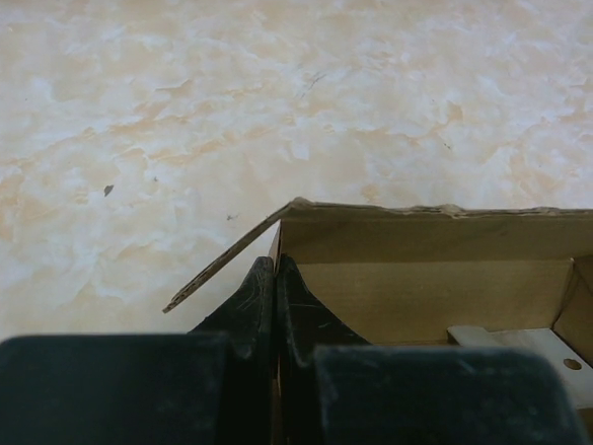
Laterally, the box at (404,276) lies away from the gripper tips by 7 centimeters to the right.
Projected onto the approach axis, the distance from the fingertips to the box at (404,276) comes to 3 centimeters.
